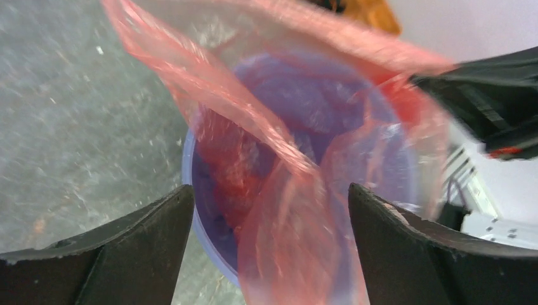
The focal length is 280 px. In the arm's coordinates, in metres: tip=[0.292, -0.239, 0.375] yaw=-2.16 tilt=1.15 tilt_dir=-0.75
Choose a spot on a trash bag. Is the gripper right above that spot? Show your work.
Trash bag: at (290, 85)
Going straight down, the gripper lands at: (200, 211)
Offset right in the image ≈ 0.058 m
Offset up in the image ≈ 0.120 m
Image right, in the arm's axes = (cos(yaw), sin(yaw)) = (cos(-2.16), sin(-2.16)) = (-0.556, -0.831)
Image up, in the arm's axes = (-sin(yaw), cos(yaw)) = (0.831, -0.556)
Move = offset right * image right + offset up * image up = 0.058 * (-0.556, -0.831) + 0.120 * (0.831, -0.556) = (0.067, -0.115) m
New position = tip + move = (0.292, -0.239) + (0.067, -0.115) = (0.359, -0.354) m
Length of the move = sqrt(0.067^2 + (-0.115)^2) = 0.133 m
Lined up (within 0.02 m)? 0.133 >= 0.02, so no
